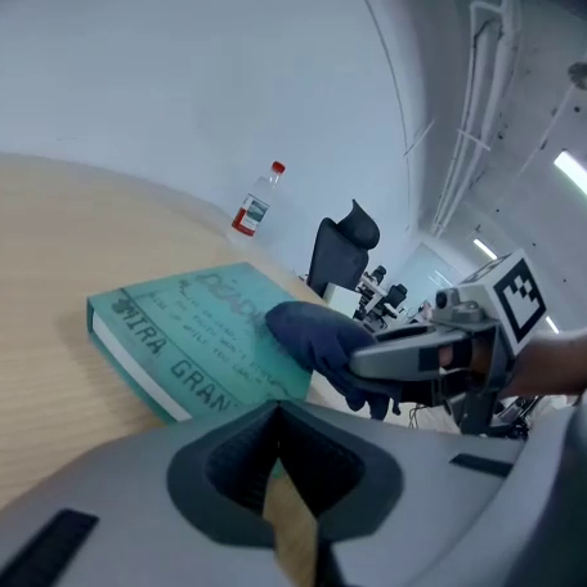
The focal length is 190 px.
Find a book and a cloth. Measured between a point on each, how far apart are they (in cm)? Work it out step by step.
Book: at (191, 344), depth ~ 13.3 cm
Cloth: at (322, 339), depth ~ 16.5 cm
Gap in the image plane ~ 10.2 cm
Depth gap = 16.5 - 13.3 = 3.2 cm
Straight-line distance = sqrt(gap in the image plane**2 + depth gap**2) = sqrt(10.2**2 + 3.2**2) = 10.7 cm
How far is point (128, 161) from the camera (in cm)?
46.7
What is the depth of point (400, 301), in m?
3.64
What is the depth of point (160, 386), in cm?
9.8
